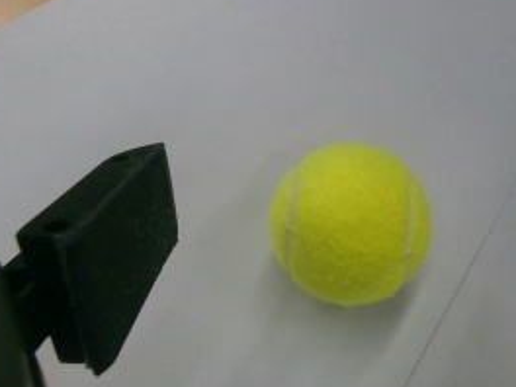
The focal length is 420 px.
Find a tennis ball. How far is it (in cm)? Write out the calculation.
Location: (348, 212)
Endpoints: (349, 143), (349, 305)
Size in pixels = 305 − 143 = 162 px
Actual size ≈ 6.2 cm
Depth = focal length × actual size ÷ size in pixels = 420 × 6.2 ÷ 162 = 16.1 cm
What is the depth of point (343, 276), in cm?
15.1
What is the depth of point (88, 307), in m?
0.068
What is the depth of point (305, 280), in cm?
15.9
